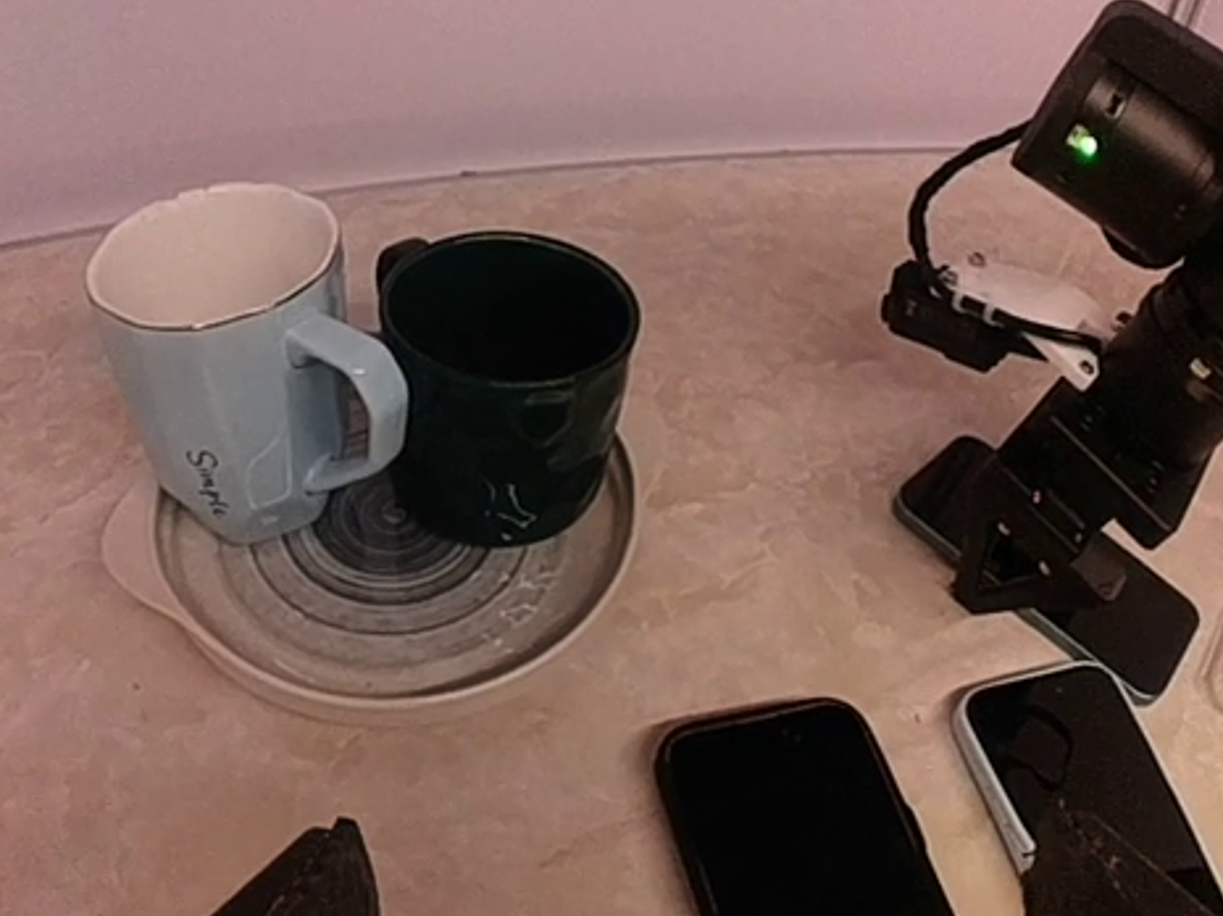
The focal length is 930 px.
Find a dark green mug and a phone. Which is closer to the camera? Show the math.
Dark green mug: at (506, 325), depth ≈ 35.4 cm
Phone: at (821, 901), depth ≈ 25.8 cm
Compare the depths: 25.8 < 35.4
Answer: phone
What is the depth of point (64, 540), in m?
0.309
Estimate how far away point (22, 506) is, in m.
0.316
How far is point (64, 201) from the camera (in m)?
0.470
